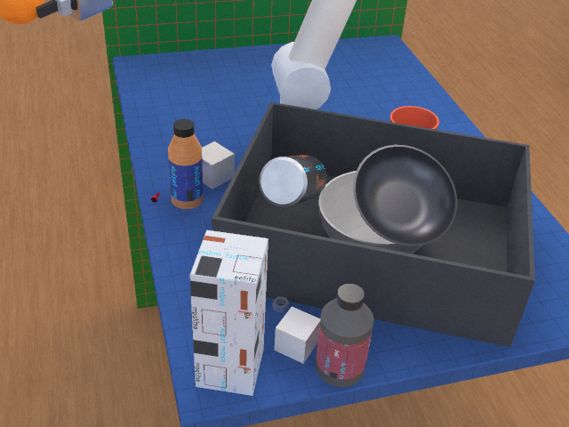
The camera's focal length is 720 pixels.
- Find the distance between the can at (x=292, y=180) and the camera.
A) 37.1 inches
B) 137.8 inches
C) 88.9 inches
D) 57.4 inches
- A
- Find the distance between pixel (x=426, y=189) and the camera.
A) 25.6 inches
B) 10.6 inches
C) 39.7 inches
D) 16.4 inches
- C
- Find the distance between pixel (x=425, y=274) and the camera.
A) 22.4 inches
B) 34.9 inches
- B
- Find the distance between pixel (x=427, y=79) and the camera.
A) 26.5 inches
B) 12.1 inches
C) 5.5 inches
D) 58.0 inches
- D
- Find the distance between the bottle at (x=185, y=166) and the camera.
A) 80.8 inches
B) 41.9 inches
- B
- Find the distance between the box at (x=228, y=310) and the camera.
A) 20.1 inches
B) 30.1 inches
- B
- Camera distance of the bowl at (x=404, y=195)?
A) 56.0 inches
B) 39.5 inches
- B
